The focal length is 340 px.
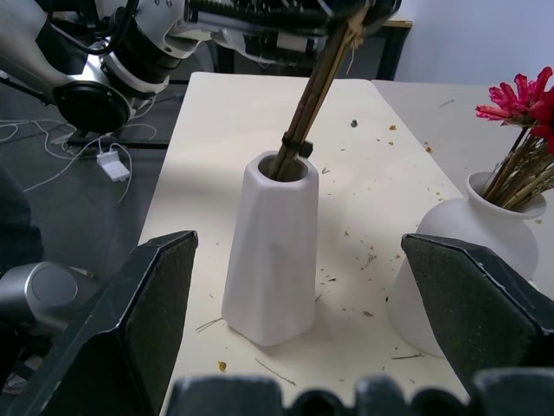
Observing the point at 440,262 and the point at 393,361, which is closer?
the point at 440,262

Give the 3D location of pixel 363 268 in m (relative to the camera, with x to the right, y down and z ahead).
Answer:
(0.088, 0.058, 0.328)

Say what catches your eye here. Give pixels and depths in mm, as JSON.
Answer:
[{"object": "rounded white vase", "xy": [481, 231], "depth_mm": 199}]

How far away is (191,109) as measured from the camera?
1.943 feet

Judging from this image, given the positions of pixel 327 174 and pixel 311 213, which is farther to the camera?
pixel 327 174

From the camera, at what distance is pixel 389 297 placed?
29.3 centimetres

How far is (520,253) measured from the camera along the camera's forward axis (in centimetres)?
19.8

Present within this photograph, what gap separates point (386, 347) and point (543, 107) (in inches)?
7.62

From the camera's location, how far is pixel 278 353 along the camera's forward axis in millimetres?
255

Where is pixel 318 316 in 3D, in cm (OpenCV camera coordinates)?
(3.9, 9.0, 28.2)

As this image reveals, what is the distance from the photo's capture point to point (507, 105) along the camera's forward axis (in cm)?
17.5

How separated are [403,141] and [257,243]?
0.418 m

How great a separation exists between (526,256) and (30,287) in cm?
44.0

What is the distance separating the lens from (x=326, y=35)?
6.09 inches

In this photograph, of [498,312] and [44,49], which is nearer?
[498,312]

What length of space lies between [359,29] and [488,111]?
0.087 metres

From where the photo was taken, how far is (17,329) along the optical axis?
0.352 meters

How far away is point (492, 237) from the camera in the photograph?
19.6cm
